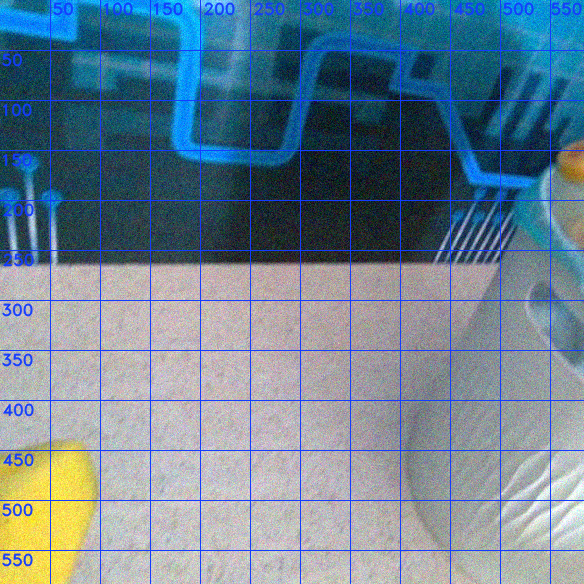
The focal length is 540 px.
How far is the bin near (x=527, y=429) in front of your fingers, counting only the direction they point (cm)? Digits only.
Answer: 20.2
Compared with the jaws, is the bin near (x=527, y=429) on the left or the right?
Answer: right
